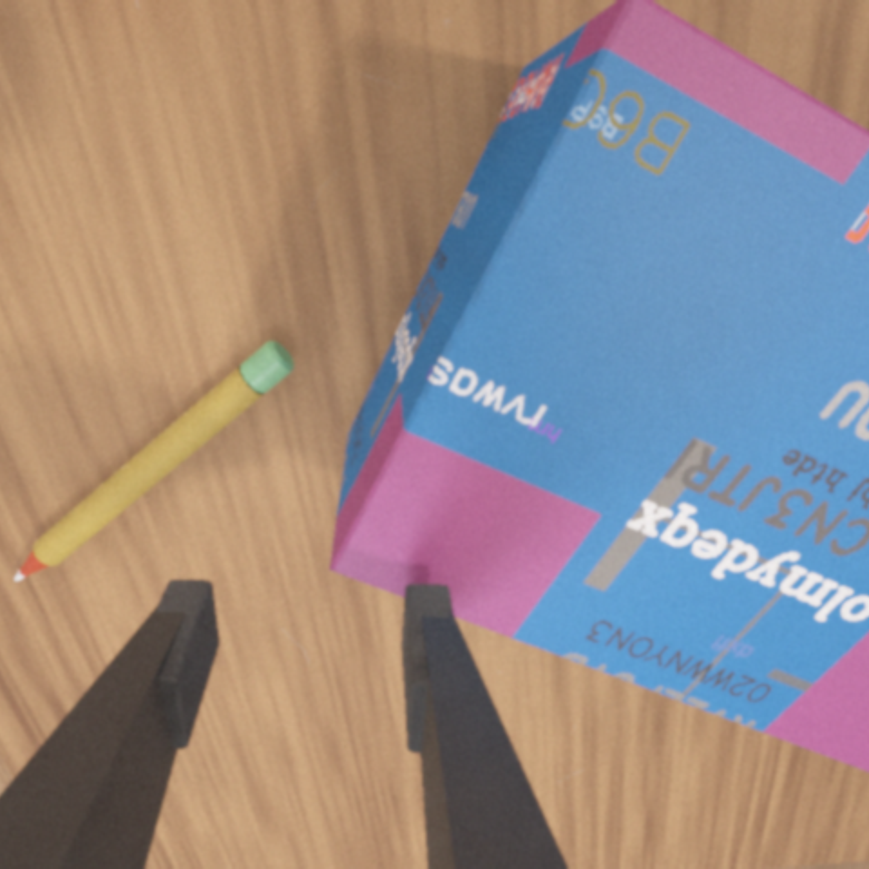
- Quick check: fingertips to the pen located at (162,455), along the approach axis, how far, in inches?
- 2.4 inches.
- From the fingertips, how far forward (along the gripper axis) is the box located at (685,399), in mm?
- 5 millimetres.
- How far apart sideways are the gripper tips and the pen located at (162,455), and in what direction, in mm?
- 48 millimetres left.
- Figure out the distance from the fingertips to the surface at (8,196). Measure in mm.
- 128 millimetres.
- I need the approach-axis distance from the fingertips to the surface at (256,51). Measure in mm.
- 74 millimetres.
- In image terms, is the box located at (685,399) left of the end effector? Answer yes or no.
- No.
